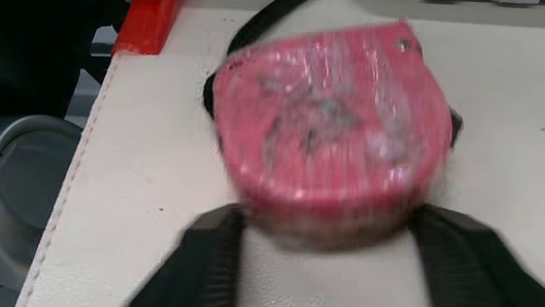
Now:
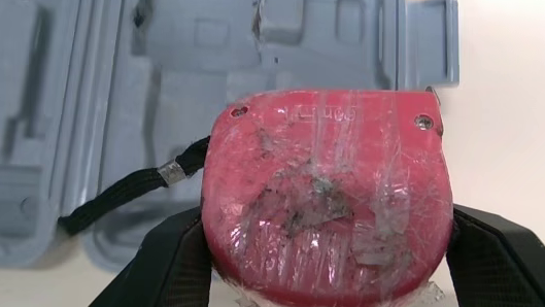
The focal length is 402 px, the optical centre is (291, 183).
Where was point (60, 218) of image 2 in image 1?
out of view
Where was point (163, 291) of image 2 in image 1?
on the gripper
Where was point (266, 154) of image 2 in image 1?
moved
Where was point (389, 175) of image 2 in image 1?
moved
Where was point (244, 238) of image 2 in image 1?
moved
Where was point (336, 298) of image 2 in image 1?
moved
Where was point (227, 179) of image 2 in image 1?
moved
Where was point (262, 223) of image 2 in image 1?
moved
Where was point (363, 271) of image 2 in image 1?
moved
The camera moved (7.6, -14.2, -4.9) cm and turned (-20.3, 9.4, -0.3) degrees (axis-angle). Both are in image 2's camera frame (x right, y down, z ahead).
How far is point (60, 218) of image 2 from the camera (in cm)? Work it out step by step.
In image 1: out of view, so can't triangulate
Depth: about 14.4 cm
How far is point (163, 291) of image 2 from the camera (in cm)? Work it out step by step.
In image 1: it moves with the camera, so can't triangulate
Depth: about 6.6 cm
